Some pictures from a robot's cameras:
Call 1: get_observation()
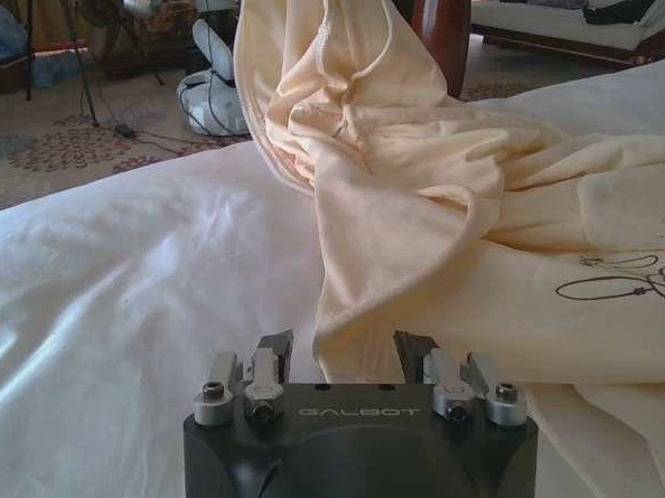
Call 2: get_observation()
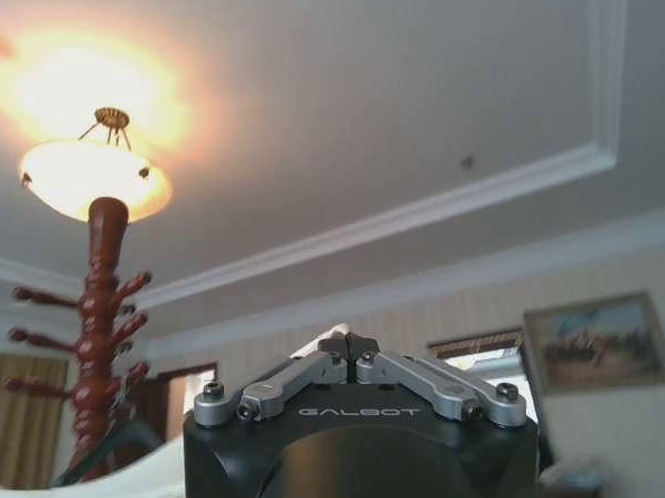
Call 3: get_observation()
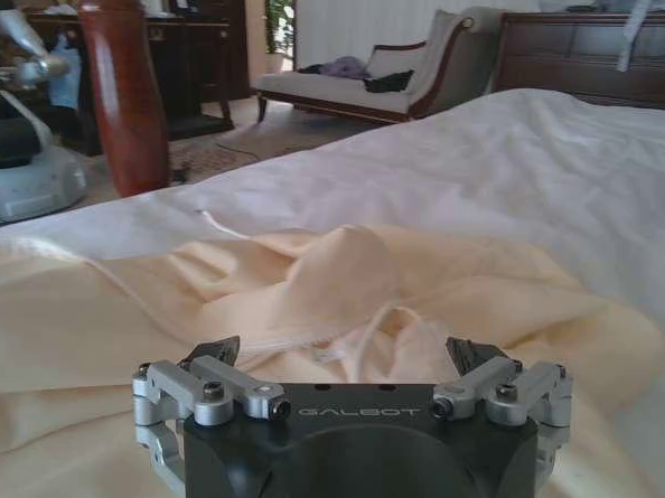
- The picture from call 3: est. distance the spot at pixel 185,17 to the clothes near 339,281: 3.31 meters
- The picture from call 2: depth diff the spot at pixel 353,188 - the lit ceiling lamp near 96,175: 1.05 meters
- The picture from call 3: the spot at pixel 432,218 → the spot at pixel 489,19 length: 2.56 meters
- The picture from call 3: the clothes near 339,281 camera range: 0.26 meters
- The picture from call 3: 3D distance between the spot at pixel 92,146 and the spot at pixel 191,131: 0.75 meters
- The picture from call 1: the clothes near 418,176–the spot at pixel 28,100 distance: 3.20 meters
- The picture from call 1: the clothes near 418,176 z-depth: 0.38 meters
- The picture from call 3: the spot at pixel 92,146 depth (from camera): 2.68 meters
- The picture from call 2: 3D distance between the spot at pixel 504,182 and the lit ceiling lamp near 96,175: 2.23 meters
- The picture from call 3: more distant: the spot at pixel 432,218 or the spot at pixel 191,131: the spot at pixel 191,131
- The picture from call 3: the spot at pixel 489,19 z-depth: 2.51 meters
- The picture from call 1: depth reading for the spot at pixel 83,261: 0.31 meters
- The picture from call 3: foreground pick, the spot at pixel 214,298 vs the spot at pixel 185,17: the spot at pixel 214,298
